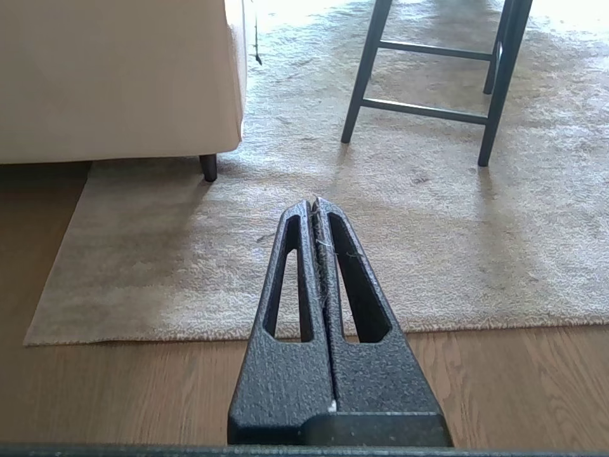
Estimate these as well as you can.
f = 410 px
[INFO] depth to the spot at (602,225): 100 cm
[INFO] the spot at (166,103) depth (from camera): 81 cm
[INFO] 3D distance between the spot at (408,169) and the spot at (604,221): 47 cm
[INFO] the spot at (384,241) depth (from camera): 95 cm
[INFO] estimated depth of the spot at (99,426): 69 cm
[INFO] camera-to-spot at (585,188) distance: 107 cm
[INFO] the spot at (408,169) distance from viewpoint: 110 cm
